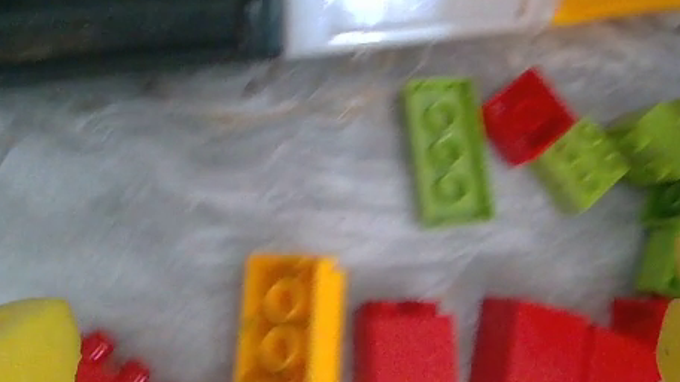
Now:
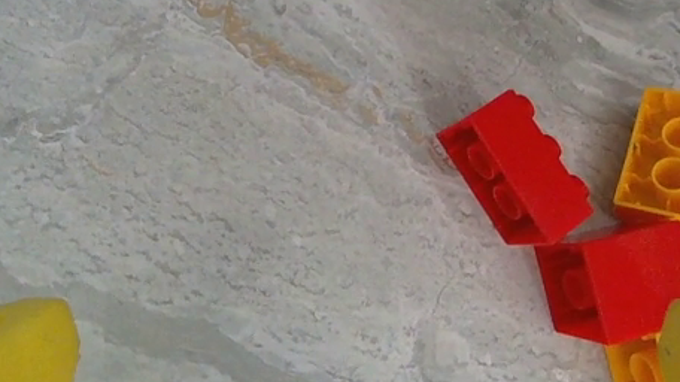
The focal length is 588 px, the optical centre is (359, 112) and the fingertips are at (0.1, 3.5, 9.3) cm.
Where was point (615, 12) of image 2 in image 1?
[225, 165]
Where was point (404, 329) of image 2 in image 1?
out of view
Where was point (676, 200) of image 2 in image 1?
[287, 371]
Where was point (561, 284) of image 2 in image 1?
out of view
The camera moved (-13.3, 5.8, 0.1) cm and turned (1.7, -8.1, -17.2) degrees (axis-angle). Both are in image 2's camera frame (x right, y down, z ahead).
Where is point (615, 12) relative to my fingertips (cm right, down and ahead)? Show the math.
Same point in image 1: (225, 165)
Lens distortion: small
Corrected for the turn = (225, 165) rotated by (-1.7, 8.1, 17.2) degrees = (297, 152)
Parallax in x = 297 - 615 = -318 px
Pixels from centre = 297 - 359 = -62 px
Depth = (focal length × move right - pixels from centre × move ahead) / parallax = (588 × (-13.3) - (-62) × 0.1) / (-318) = (-7820.4 - (-6.2)) / (-318) = -7814.2 / (-318) = 24.6 cm
Right of the camera = (x - centre x) × depth / focal length = (615 - 359) × 24.6 / 588 = 10.7 cm
Down from the camera = (y - centre y) × depth / focal length = (12 - 112) × 24.6 / 588 = -4.2 cm
From the fingertips = (right, down, depth) - fingertips = (10.7, -4.2, 24.6) - (0.1, 3.5, 9.3) = (10.6, -7.7, 15.3) cm
Would closing now pinch that exact spot? no
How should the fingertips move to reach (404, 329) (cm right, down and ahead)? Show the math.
Same point in image 1: out of view, so can't triangulate
Estimated depth ≈ 19.7 cm
Right of the camera = (x - centre x) × depth / focal length = (404 - 359) × 19.7 / 588 = 1.5 cm
Down from the camera = (y - centre y) × depth / focal length = (329 - 112) × 19.7 / 588 = 7.3 cm
From the fingertips = (right, down, depth) - fingertips = (1.5, 7.3, 19.7) - (0.1, 3.5, 9.3) = (1.4, 3.8, 10.4) cm
Would closing now pinch that exact spot? no
